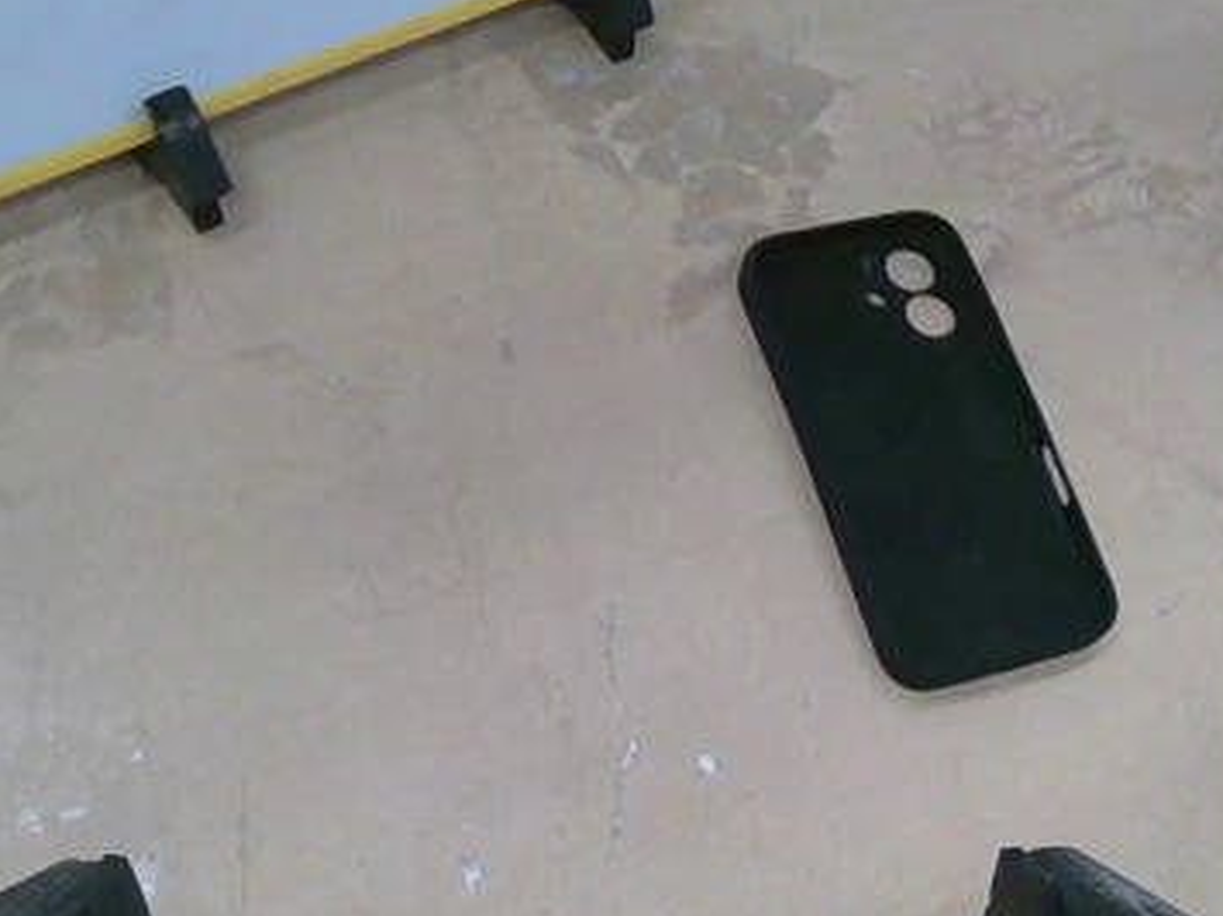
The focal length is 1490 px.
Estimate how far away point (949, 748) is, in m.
0.421
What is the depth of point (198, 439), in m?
0.411
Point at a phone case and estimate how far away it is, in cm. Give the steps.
Pixel: (925, 445)
Endpoints: (842, 224), (1012, 665)
Size in pixels = √((1012 - 842)² + (665 - 224)²) = 473 px
Actual size ≈ 15.2 cm
Distance = focal length · actual size / size in pixels = 1490 · 15.2 / 473 = 47.9 cm
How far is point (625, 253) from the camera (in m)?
0.459
